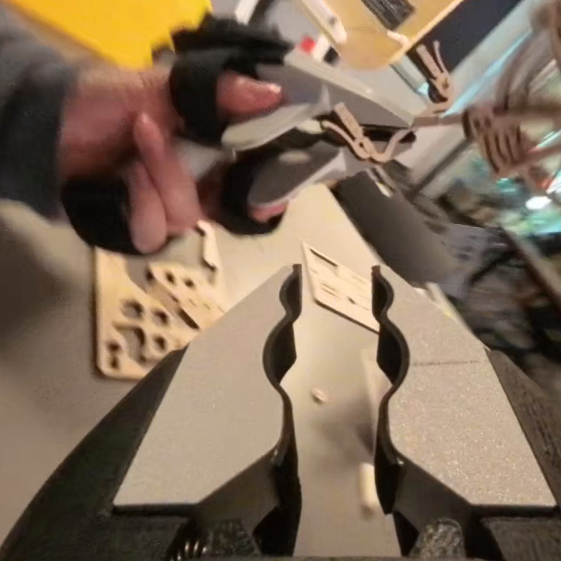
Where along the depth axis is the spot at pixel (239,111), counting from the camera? Its depth is about 19.1 centimetres.
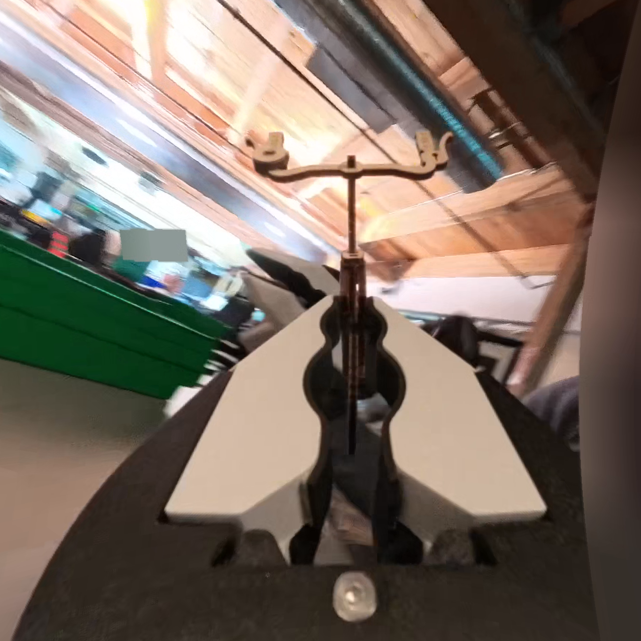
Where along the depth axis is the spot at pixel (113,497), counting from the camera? Its depth is about 6.9 centimetres.
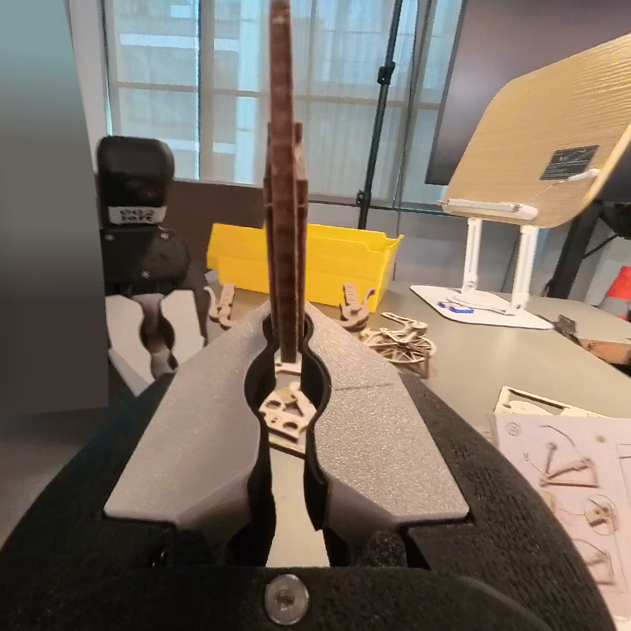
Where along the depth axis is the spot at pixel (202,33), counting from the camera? Its depth is about 277.8 centimetres.
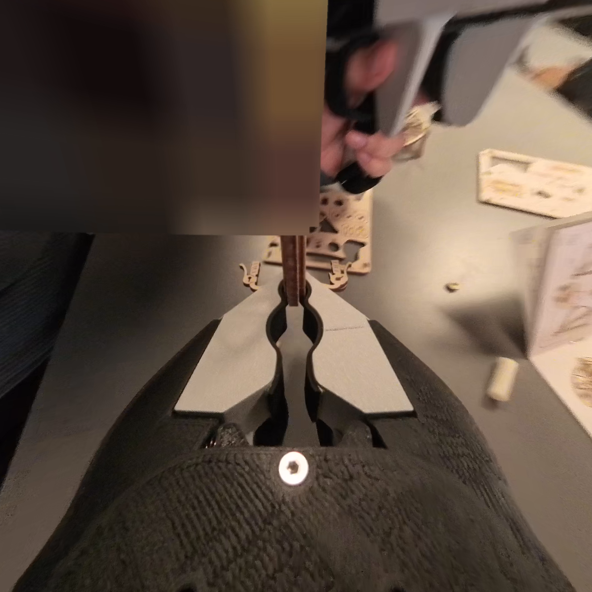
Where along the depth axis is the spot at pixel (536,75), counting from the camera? Its depth is about 40.6 centimetres.
